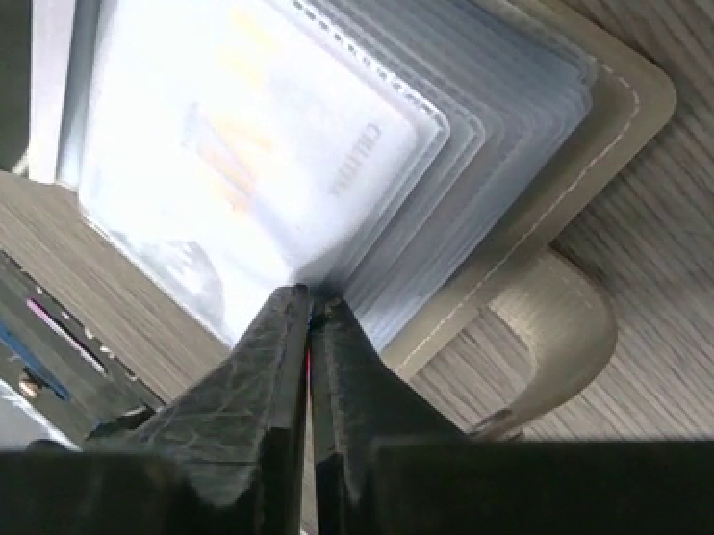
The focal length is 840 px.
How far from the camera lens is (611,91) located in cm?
10.8

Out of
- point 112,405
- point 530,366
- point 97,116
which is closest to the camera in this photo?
point 97,116

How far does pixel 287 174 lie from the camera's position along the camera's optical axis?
121mm

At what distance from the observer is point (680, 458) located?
0.036 m

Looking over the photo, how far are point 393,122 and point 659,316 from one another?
6.3 cm

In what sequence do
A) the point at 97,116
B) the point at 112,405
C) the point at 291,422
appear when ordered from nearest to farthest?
the point at 291,422 → the point at 97,116 → the point at 112,405

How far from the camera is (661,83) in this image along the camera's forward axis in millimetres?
108

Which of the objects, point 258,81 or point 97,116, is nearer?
point 258,81

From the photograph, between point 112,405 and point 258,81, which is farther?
point 112,405

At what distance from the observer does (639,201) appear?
125 mm

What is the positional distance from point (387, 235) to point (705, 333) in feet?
0.185

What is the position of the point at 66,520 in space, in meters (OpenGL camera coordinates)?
(-0.012, -0.010, -0.033)

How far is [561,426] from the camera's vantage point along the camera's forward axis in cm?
17.6

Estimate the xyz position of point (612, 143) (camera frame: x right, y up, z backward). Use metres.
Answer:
(0.034, 0.017, -0.112)

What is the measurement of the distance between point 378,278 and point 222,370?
0.113 ft

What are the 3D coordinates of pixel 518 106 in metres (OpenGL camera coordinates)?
(0.020, 0.020, -0.102)

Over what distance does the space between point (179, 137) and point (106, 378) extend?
0.192 metres

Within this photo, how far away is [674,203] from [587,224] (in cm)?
1.5

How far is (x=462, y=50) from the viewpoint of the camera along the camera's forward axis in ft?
0.337

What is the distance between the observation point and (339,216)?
0.397ft

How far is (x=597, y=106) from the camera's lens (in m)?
0.109
